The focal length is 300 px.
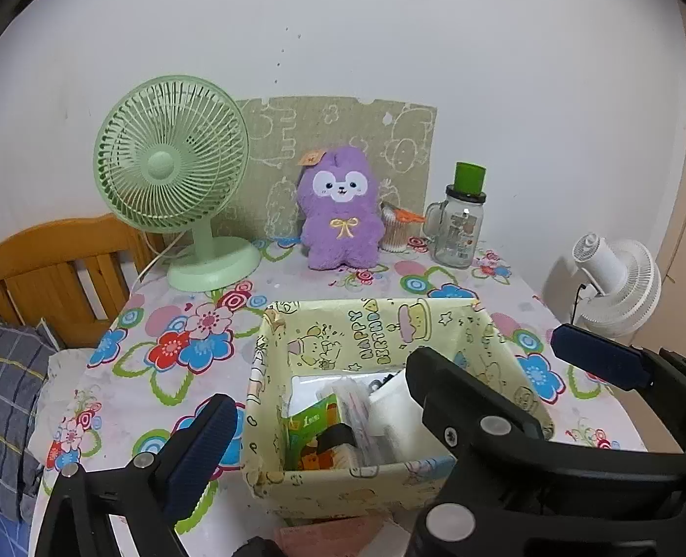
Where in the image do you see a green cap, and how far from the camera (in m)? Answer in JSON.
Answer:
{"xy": [470, 179], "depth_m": 0.448}

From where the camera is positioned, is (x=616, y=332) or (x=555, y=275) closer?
(x=616, y=332)

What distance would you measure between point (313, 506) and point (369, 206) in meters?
0.438

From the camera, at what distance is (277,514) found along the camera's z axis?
15.5cm

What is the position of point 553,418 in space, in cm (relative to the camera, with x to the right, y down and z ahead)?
(23.1, 14.7, 24.4)

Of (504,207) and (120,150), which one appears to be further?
(504,207)

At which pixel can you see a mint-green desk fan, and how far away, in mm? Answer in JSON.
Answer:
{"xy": [171, 176], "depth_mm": 307}

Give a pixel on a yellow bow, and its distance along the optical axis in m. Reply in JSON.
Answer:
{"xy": [344, 225], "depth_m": 0.474}

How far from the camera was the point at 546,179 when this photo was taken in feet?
1.930

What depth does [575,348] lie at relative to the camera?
11.4 centimetres

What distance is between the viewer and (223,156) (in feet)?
1.090

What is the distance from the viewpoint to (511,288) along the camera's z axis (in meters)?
0.473

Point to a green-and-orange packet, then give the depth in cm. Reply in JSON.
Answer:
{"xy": [318, 431], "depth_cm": 20.1}

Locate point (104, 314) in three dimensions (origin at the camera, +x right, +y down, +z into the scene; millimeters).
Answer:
(-638, 72, 615)

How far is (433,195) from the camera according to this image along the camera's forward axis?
23.60 inches

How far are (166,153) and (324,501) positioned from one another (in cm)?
37.3

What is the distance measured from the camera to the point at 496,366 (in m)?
0.214

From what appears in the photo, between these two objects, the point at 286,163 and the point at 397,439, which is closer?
the point at 397,439

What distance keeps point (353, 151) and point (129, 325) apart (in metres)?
0.473

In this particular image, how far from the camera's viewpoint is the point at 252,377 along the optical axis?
0.181m

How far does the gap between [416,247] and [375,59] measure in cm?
38.3
